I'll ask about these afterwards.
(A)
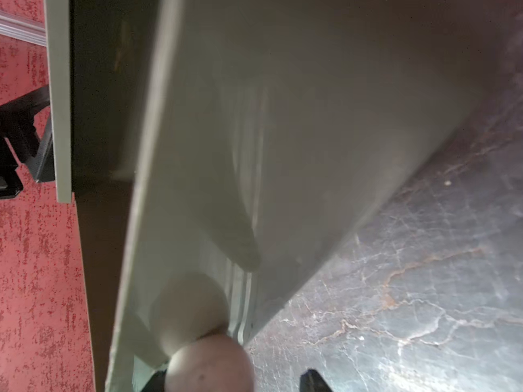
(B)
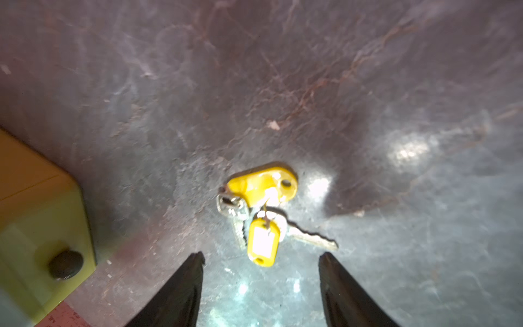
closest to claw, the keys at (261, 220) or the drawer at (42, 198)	The keys
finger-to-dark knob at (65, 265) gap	25.4 cm
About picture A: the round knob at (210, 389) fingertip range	1.9 cm
